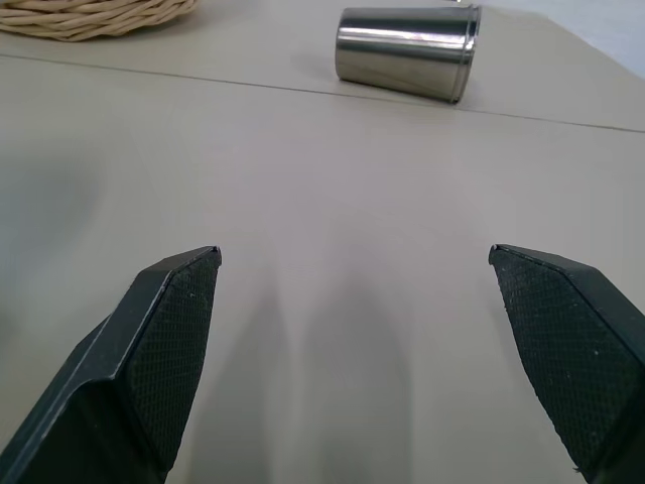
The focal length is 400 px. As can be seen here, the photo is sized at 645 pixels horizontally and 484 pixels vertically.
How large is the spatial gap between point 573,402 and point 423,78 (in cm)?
23.6

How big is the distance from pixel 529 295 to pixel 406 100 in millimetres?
227

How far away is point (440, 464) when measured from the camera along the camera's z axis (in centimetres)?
9.7

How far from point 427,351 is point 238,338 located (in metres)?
0.06

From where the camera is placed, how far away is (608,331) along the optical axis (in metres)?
0.06

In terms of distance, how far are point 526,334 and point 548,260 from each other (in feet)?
0.05

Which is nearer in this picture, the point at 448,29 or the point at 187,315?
the point at 187,315

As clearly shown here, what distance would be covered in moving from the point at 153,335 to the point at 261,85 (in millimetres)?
243

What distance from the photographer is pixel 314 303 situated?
0.441 ft

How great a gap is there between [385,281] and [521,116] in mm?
216

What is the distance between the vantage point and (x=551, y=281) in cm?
7.7

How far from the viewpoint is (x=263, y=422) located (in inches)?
4.03

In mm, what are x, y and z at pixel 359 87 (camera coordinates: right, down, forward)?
(30, -112, 288)

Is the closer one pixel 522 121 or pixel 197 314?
pixel 197 314

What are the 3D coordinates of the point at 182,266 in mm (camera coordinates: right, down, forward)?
(-27, 5, 81)

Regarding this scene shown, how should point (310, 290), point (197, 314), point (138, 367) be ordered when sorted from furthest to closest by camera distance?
point (310, 290), point (197, 314), point (138, 367)

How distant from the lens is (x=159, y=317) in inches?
2.63

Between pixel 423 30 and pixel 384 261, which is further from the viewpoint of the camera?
pixel 423 30

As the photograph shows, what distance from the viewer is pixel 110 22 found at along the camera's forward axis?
0.29 m

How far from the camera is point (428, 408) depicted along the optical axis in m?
0.11

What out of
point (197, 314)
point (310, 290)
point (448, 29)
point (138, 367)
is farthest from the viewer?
point (448, 29)

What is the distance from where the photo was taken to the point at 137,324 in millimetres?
63

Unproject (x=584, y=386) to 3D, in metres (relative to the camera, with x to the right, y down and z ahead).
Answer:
(0.045, 0.025, 0.067)
